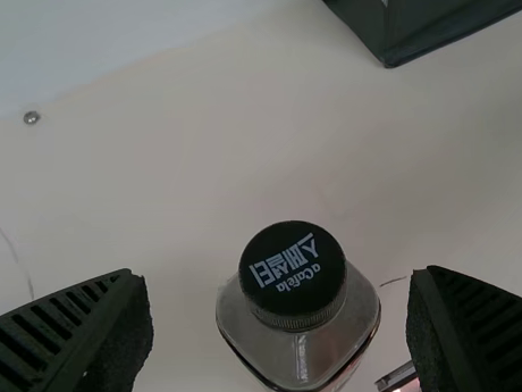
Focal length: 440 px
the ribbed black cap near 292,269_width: 3.7 cm
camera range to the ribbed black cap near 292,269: 15.8 cm
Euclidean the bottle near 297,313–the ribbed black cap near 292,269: 1.6 cm
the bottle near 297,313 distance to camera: 15.1 cm
